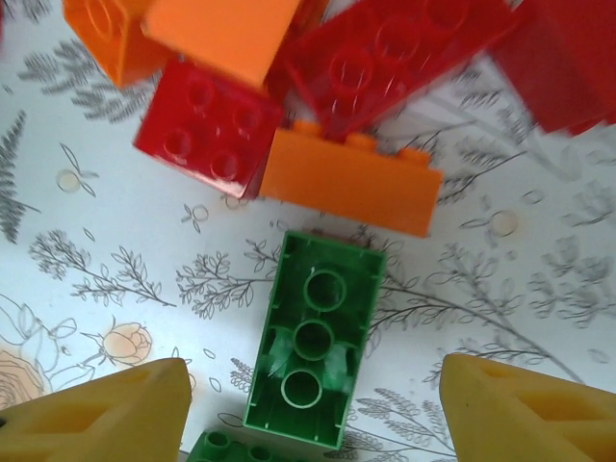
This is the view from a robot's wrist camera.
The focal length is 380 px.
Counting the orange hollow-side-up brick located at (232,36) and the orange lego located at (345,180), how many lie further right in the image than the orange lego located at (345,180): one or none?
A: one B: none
B: none
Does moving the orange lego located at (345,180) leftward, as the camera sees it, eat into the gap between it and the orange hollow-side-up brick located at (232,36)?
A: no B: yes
B: yes
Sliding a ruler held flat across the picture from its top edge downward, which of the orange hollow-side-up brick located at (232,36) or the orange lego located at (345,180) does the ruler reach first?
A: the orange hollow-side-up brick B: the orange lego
A: the orange hollow-side-up brick
